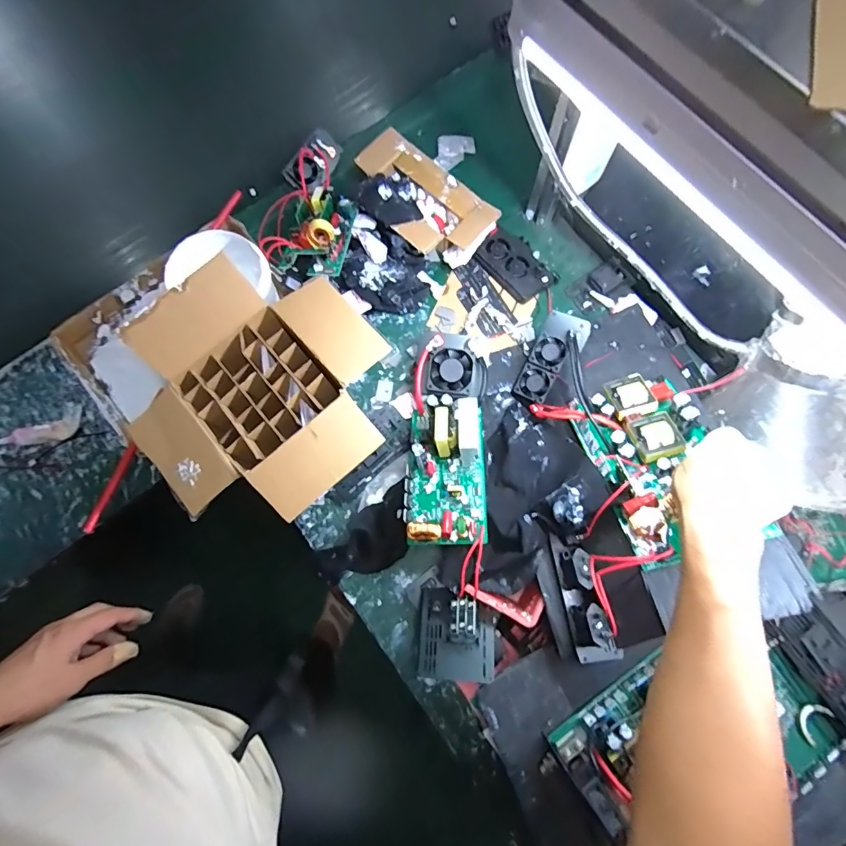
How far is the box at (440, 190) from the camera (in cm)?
65.5
